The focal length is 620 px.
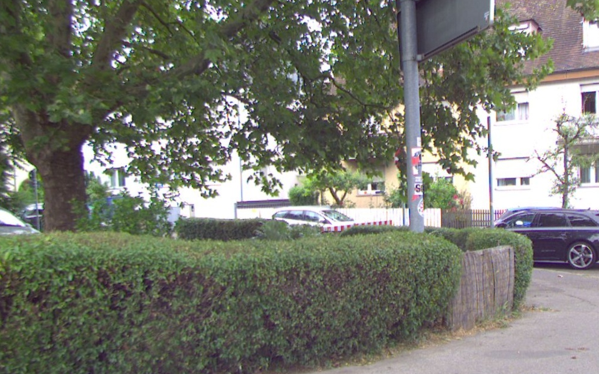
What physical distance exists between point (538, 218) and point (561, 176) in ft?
29.1

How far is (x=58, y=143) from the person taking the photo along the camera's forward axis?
779 centimetres

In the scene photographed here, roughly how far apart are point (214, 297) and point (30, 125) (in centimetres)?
657

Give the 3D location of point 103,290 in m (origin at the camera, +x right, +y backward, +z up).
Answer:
(-1.18, -3.90, -0.61)

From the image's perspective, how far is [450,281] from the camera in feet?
19.9

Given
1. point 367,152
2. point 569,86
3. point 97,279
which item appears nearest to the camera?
point 97,279

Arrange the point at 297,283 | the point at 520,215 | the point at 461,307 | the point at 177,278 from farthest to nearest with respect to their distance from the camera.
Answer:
the point at 520,215, the point at 461,307, the point at 297,283, the point at 177,278

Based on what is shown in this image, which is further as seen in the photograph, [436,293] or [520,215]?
[520,215]

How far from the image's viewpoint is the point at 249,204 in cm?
3250

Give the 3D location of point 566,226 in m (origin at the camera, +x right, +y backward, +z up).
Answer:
(6.63, -14.78, -0.94)

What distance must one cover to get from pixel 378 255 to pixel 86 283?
7.87 ft

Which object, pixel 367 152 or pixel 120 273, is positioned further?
pixel 367 152

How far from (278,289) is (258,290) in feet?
0.61

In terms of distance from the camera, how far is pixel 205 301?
15.0ft

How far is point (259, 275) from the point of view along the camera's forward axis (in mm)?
4654

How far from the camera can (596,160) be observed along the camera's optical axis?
22.6 m

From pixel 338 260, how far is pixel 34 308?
2.21 metres

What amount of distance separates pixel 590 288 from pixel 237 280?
763 cm

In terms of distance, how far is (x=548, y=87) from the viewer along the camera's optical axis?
26.2 metres

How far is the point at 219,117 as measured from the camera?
12.1m

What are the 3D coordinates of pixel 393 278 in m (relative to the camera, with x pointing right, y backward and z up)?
(0.83, -5.42, -0.79)

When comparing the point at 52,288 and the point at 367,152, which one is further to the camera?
the point at 367,152

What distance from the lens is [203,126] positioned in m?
12.2
